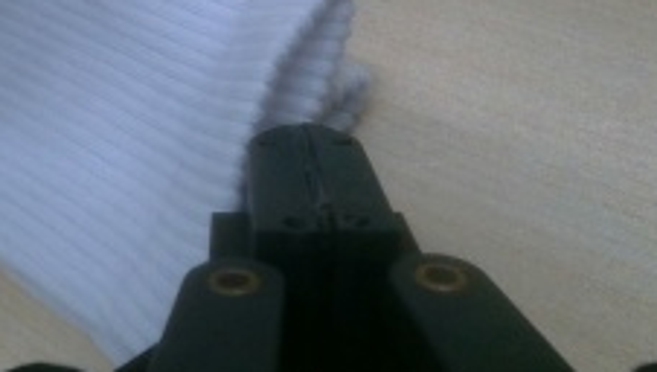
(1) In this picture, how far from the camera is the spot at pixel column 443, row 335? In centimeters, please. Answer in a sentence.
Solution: I'd say 6.2cm.
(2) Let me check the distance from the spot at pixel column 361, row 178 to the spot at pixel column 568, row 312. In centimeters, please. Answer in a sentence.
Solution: That's roughly 5.4cm.
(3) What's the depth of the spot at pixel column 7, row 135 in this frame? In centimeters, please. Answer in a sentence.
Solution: The spot at pixel column 7, row 135 sits about 12.3cm away.
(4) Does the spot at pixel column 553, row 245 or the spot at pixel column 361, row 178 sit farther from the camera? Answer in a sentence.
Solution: The spot at pixel column 553, row 245 is the farther one.
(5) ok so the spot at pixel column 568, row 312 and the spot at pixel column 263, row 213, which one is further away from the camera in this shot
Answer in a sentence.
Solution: The spot at pixel column 568, row 312 is further away.
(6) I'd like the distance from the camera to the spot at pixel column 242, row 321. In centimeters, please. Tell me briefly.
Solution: Depth: 6.2cm.
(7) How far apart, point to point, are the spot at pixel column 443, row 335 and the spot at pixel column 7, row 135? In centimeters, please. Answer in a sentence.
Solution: They're about 10.2cm apart.
